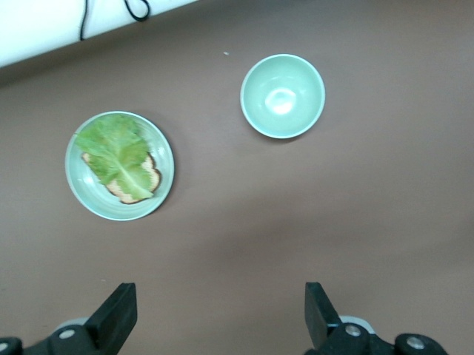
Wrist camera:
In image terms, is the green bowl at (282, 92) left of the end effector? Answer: no
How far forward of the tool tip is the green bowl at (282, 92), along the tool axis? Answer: roughly 14.1 in
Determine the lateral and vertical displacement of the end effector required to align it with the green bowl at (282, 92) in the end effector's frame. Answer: right by 3.4 in, then up by 7.4 in
